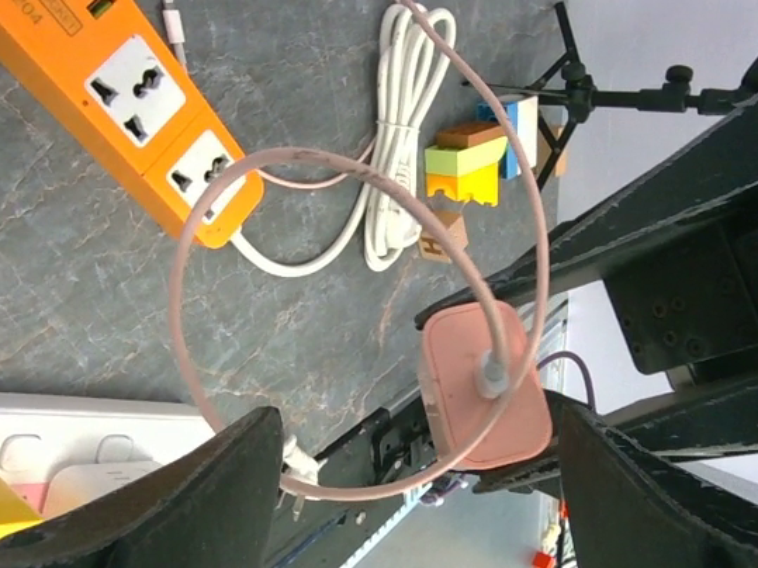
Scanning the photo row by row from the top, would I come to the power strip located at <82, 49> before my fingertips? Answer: Yes
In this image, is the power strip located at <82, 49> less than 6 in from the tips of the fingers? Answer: No
